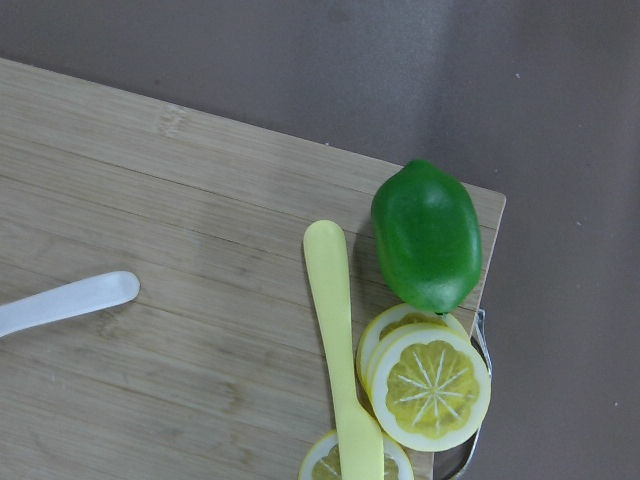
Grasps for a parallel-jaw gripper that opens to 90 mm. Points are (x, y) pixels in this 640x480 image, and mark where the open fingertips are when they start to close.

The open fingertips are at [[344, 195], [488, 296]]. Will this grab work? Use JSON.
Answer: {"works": true}

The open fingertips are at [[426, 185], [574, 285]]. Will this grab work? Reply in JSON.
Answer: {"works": false, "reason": "finger_hits_object"}

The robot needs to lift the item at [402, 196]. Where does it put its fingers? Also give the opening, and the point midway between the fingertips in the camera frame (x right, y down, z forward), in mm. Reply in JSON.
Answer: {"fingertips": [[350, 242], [487, 233]], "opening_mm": 68, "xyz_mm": [48, 0, 229]}

